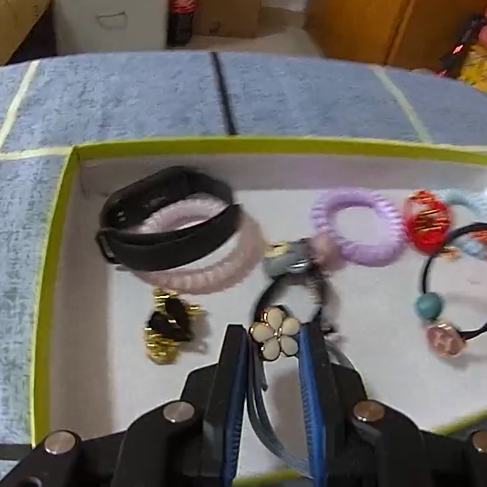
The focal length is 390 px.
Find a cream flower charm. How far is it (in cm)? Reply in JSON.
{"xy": [278, 330], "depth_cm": 11.7}
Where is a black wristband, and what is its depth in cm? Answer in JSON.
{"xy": [130, 206], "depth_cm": 17.3}
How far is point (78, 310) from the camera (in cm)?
14.9
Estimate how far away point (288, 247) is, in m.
0.175
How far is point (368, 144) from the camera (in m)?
0.212
